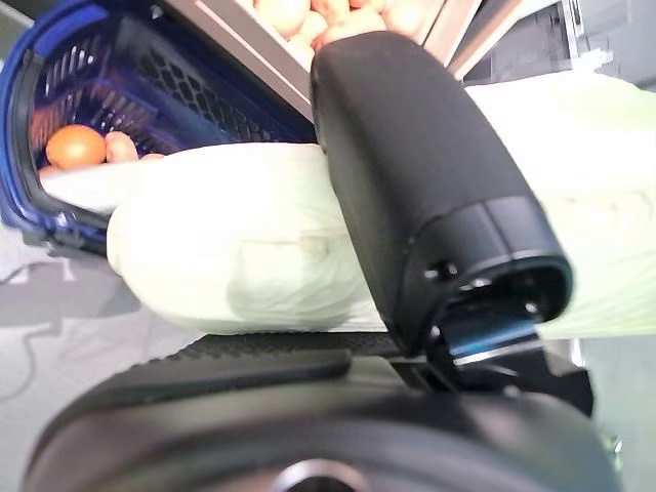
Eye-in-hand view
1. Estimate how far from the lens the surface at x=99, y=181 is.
45.0cm
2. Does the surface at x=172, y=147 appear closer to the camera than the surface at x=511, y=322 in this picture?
no
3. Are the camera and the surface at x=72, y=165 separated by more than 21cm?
yes
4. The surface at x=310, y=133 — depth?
56.2cm
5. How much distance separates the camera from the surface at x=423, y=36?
53.4cm
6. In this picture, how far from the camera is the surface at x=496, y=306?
6.2cm
